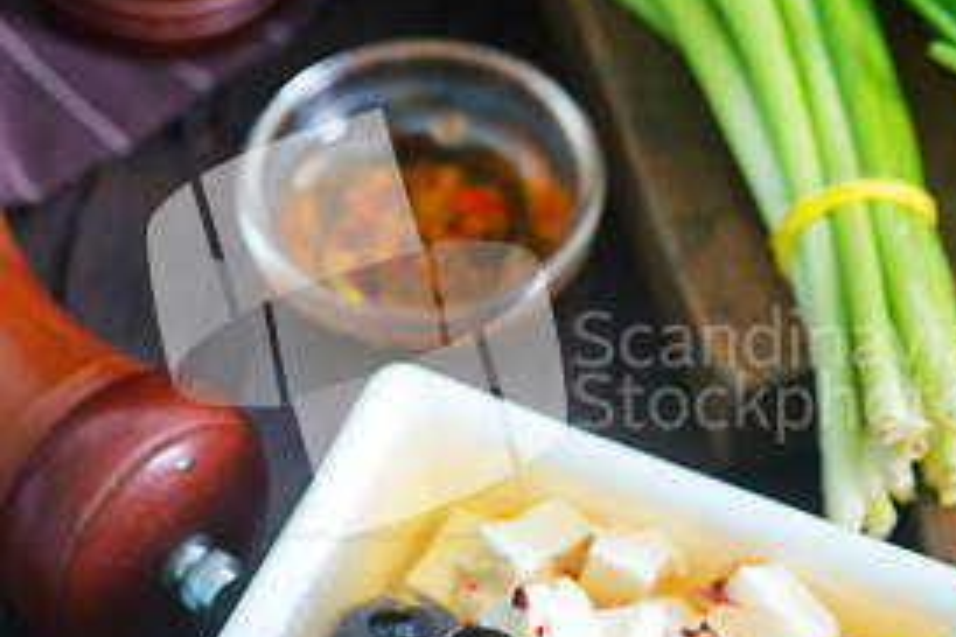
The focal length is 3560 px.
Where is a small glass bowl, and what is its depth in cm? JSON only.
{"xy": [446, 117], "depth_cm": 74.2}
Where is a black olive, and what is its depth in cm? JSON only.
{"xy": [379, 631], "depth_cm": 60.7}
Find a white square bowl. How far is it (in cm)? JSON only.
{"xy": [362, 558], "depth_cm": 61.7}
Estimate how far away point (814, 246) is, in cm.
67.9
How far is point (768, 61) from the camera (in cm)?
69.6
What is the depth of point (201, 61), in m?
0.745
